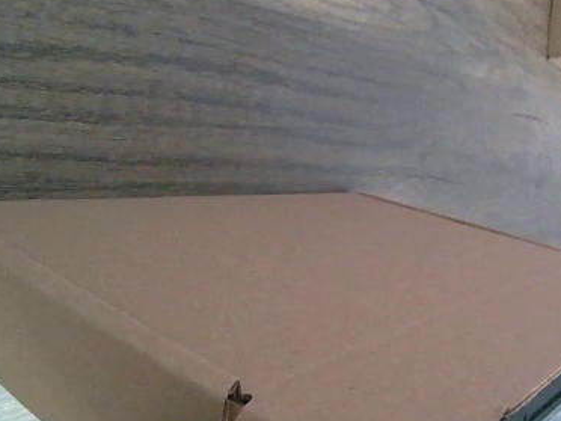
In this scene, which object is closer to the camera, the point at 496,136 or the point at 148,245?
the point at 148,245

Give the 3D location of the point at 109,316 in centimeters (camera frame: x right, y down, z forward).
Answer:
(-3.3, 2.0, 11.7)

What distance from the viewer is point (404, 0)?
0.34 meters

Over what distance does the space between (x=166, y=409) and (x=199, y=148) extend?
155 mm

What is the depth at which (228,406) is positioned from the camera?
0.299 feet

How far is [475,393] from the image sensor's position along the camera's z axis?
3.88 inches

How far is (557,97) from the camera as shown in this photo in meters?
0.52

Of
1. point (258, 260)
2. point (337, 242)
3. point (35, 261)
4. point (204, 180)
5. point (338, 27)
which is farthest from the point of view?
point (338, 27)

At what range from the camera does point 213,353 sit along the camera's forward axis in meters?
0.11

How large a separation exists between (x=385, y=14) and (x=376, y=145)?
0.07 m

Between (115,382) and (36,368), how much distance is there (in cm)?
3.0

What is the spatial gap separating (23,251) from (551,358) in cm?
12.3

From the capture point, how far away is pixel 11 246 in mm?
149

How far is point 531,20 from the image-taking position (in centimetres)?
46.5

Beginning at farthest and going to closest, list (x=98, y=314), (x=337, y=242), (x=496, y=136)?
(x=496, y=136) → (x=337, y=242) → (x=98, y=314)

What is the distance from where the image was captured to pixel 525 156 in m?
0.48

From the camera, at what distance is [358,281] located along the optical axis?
6.15 inches

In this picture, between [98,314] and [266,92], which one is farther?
[266,92]

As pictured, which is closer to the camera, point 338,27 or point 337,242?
point 337,242

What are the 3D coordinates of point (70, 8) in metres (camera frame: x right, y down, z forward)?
(-0.067, -0.064, 0.203)

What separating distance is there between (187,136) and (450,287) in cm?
12.7

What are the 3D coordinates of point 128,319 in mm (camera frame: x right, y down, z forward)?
(-29, 21, 116)

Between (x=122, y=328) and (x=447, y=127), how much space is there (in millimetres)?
316
